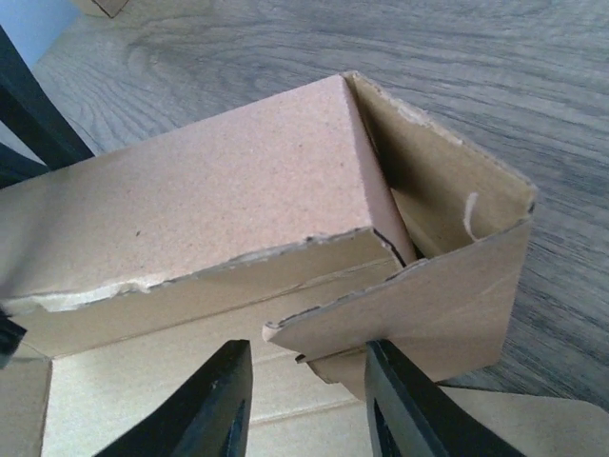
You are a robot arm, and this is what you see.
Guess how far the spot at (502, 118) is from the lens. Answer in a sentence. The distance between the lens and the spot at (502, 118) is 16.4 centimeters.
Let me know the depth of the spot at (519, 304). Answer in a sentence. Measured from the camera, the spot at (519, 304) is 13.2 centimeters away.
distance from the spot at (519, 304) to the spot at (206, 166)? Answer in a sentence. The estimated distance from the spot at (206, 166) to the spot at (519, 304) is 11.8 centimeters.
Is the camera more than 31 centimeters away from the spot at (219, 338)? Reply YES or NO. NO
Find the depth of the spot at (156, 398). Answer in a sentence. The spot at (156, 398) has a depth from the camera of 16.7 centimeters.
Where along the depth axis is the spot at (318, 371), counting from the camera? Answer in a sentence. The spot at (318, 371) is at a depth of 9.8 centimeters.
